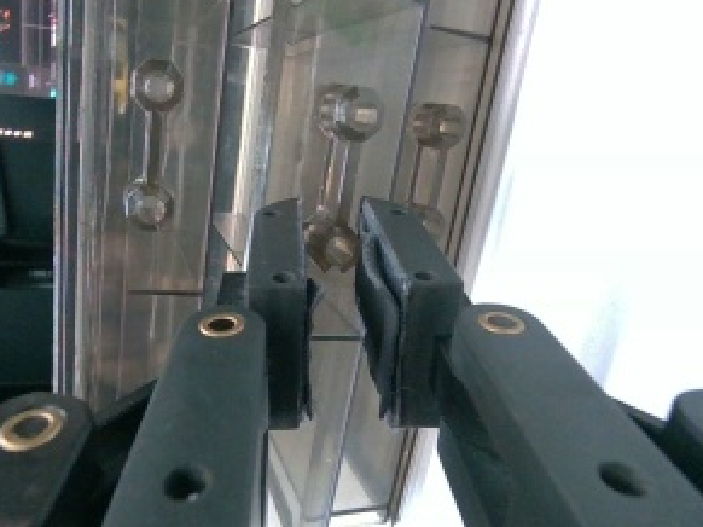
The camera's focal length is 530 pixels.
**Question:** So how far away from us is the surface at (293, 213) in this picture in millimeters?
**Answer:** About 103 millimetres.

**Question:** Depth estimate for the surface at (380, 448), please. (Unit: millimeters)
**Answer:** Its depth is about 170 millimetres.

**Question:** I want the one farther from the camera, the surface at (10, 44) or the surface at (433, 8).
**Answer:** My answer is the surface at (10, 44).

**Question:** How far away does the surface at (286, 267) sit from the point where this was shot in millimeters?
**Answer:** It's 86 millimetres away.

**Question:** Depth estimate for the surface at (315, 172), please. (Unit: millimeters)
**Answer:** Looks like 116 millimetres.

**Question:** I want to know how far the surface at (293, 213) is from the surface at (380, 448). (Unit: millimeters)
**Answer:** That's roughly 98 millimetres.

